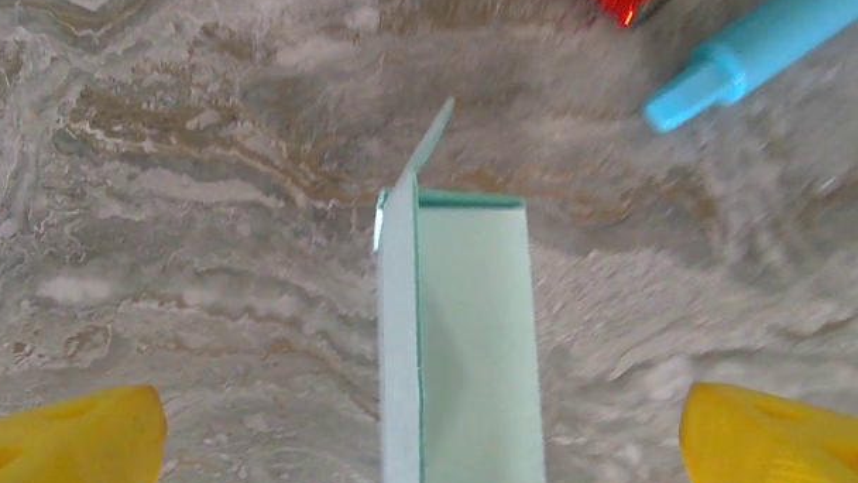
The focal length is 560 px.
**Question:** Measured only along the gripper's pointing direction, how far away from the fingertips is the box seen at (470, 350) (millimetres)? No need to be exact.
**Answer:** About 48 mm

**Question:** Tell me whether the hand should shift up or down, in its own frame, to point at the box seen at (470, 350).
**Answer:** Down

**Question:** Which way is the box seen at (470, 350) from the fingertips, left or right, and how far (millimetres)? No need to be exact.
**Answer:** Right by 13 mm

